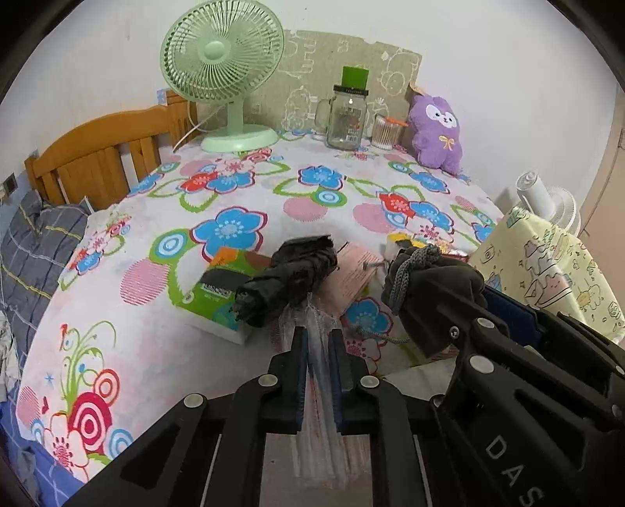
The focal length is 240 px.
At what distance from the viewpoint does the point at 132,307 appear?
0.544 ft

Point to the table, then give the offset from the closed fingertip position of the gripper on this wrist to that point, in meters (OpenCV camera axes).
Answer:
(156, 351), offset (-0.119, 0.025, 0.015)

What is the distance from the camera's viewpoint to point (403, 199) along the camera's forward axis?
33.3 cm

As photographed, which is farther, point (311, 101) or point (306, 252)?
point (311, 101)

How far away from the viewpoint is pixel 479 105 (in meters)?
0.440

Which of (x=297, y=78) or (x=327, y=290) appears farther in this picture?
(x=297, y=78)

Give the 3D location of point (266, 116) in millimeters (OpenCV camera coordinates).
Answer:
(-124, -397, 510)

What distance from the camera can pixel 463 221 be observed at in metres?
0.316

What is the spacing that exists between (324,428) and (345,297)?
0.103 metres

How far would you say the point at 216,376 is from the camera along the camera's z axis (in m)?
0.142

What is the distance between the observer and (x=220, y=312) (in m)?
0.149

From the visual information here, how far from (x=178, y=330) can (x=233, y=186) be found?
225 mm

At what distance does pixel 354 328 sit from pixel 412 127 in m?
0.531

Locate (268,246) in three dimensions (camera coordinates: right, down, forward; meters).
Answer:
(-0.045, -0.025, 0.231)

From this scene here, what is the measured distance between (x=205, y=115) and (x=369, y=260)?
23.19 inches

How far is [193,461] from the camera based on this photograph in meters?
0.042

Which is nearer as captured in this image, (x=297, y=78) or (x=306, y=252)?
(x=306, y=252)

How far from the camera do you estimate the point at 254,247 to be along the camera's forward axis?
0.230 metres
